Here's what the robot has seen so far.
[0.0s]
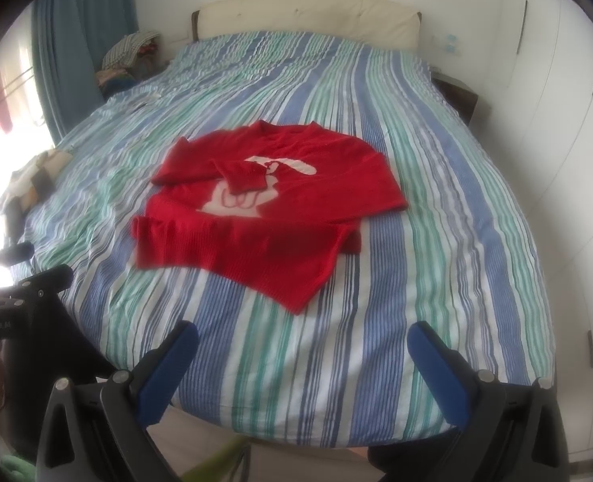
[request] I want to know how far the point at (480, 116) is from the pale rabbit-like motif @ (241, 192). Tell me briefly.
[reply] Approximately 2008 millimeters.
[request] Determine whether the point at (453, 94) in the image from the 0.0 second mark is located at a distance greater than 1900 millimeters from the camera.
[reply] no
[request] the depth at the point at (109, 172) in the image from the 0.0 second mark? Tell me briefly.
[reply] That's 483 millimeters.
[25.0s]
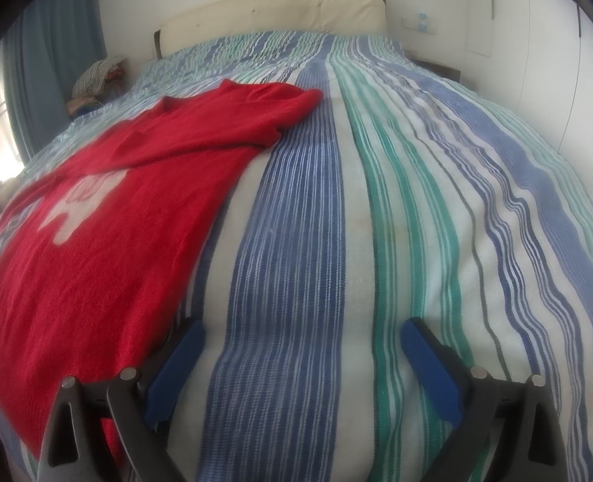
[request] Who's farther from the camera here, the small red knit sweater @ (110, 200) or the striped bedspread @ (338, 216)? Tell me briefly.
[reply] That's the small red knit sweater.
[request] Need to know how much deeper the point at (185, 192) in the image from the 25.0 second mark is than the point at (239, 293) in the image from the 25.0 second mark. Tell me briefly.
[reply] 46 millimeters more distance.
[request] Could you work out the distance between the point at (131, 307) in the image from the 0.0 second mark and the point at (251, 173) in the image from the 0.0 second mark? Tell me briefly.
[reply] Looks like 290 millimeters.
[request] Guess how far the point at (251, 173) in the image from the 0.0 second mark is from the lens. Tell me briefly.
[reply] Depth: 416 millimeters.
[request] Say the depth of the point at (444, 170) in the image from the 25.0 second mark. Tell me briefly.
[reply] I'd estimate 139 millimeters.
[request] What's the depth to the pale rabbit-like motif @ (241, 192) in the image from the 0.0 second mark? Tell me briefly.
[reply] Depth: 397 millimeters.
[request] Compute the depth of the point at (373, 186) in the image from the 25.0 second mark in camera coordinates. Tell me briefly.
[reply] The depth is 129 millimeters.
